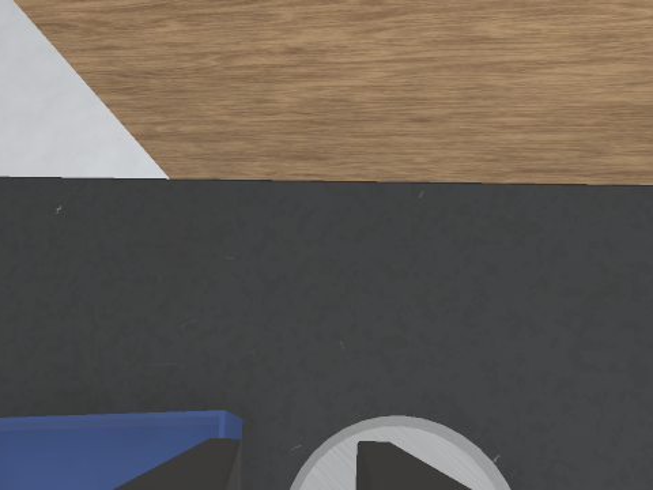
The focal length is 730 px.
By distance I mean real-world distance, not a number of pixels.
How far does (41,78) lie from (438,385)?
1631mm

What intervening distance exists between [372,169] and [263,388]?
758mm

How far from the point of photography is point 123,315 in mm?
393

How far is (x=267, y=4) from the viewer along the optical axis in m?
0.775

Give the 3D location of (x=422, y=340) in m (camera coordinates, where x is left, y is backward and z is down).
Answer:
(-0.046, -0.351, 0.046)

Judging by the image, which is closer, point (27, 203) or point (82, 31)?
point (27, 203)

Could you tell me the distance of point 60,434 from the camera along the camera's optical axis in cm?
37.0

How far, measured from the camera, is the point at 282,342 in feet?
1.202

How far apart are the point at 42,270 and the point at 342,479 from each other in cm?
26.2

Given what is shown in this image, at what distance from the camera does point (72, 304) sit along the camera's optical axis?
0.403 meters

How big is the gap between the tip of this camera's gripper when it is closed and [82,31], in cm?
83.5

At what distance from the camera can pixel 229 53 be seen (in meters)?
0.865

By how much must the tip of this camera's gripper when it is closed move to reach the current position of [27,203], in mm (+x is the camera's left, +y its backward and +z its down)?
(178, -302, -68)

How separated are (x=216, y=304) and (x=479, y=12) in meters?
0.499

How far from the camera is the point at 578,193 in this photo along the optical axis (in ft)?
1.190

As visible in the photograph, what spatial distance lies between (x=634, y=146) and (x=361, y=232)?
68.1 cm

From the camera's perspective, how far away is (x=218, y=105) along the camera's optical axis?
3.202 ft

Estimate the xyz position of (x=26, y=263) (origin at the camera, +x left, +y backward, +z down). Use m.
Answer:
(0.177, -0.421, 0.011)

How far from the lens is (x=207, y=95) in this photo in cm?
95.7

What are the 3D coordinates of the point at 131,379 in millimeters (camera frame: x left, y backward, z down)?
(102, -377, 70)

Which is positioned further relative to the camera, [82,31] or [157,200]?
[82,31]

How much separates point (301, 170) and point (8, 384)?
76.6cm
